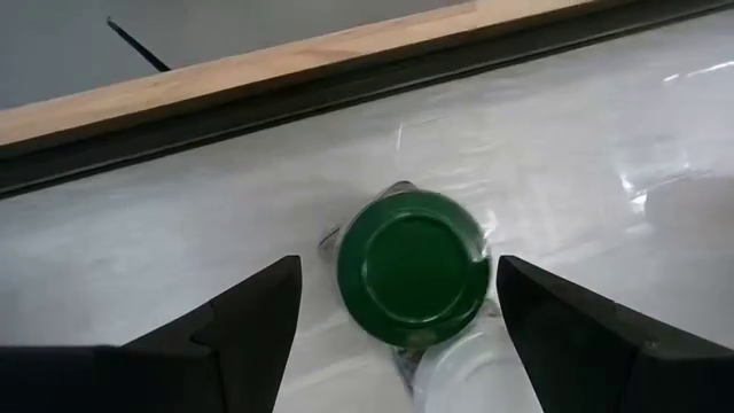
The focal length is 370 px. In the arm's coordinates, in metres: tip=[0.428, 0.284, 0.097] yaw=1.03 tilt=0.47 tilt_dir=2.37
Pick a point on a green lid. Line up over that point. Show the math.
Green lid: at (411, 259)
Going straight down, the gripper lands at: (403, 274)
Offset right in the image: about 0.001 m
Offset up in the image: about 0.005 m
Image right, in the arm's axes = (cos(yaw), sin(yaw)) = (cos(1.03), sin(1.03)) = (0.515, 0.857)
Image up, in the arm's axes = (-sin(yaw), cos(yaw)) = (-0.857, 0.515)
Move = offset right * image right + offset up * image up = 0.001 * (0.515, 0.857) + 0.005 * (-0.857, 0.515) = (-0.004, 0.003) m
New position = tip + move = (0.428, 0.284) + (-0.004, 0.003) = (0.424, 0.287) m
Length of the move = sqrt((-0.004)^2 + 0.003^2) = 0.005 m
Already lined up (within 0.02 m)? 0.005 < 0.02, so yes
